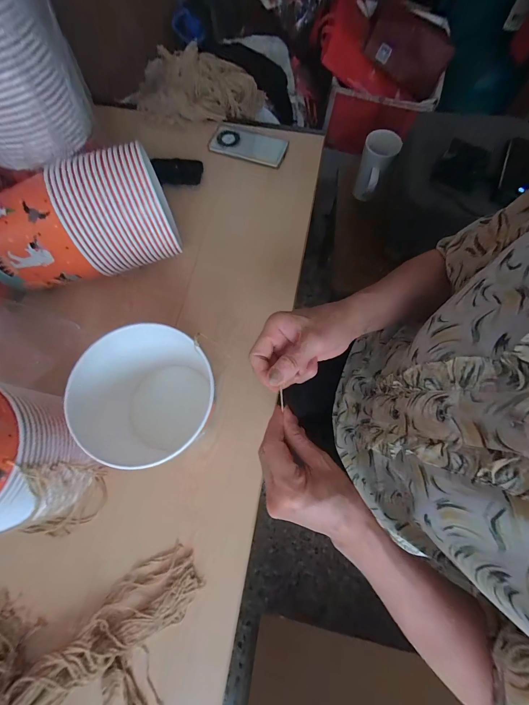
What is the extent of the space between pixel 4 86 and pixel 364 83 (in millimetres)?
1159

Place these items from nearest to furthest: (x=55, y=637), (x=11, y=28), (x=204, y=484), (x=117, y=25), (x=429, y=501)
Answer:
(x=429, y=501) < (x=11, y=28) < (x=55, y=637) < (x=204, y=484) < (x=117, y=25)

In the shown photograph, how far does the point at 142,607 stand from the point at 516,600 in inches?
15.83

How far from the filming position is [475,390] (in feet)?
0.80

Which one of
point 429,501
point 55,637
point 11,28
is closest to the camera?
point 429,501

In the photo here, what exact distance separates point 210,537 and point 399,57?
4.997 feet

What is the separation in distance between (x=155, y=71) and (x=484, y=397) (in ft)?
2.93

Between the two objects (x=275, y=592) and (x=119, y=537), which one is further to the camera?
(x=275, y=592)

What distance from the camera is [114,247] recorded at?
437 mm

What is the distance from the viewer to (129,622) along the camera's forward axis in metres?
0.36

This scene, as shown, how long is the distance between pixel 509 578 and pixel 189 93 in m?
0.88

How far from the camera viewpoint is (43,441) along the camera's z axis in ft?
1.07

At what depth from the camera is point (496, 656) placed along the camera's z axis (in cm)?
24.2

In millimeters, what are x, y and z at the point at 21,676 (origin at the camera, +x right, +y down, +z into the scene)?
(-278, 371, 326)

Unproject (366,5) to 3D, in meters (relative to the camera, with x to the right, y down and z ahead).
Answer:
(0.365, -1.245, 1.022)

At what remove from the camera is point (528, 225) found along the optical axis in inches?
9.77

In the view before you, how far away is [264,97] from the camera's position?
0.69 m

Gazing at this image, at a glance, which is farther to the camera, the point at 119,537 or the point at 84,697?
the point at 119,537

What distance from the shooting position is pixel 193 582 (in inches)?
14.71

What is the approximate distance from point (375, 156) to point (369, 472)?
699mm

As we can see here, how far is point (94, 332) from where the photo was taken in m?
0.47

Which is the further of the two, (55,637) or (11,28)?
(55,637)

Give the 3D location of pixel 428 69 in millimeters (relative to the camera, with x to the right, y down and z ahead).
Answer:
(610, -1053, 1061)
